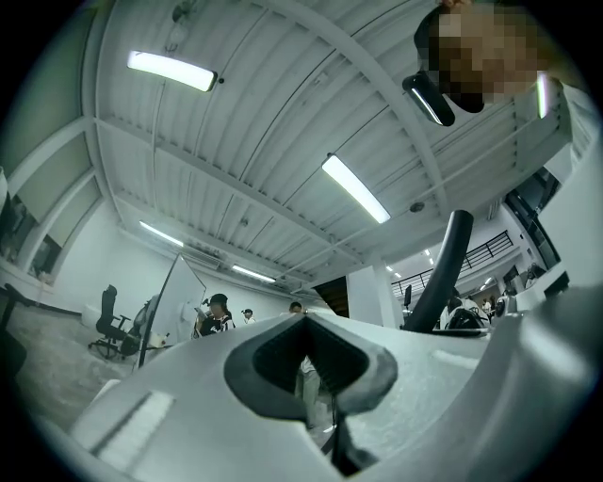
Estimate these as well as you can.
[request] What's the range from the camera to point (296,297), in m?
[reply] Estimated at 4.50 m.
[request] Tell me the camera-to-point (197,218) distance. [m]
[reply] Its depth is about 2.37 m.
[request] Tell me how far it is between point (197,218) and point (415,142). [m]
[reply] I get 3.52 m.
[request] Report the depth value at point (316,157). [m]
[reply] 1.48 m.
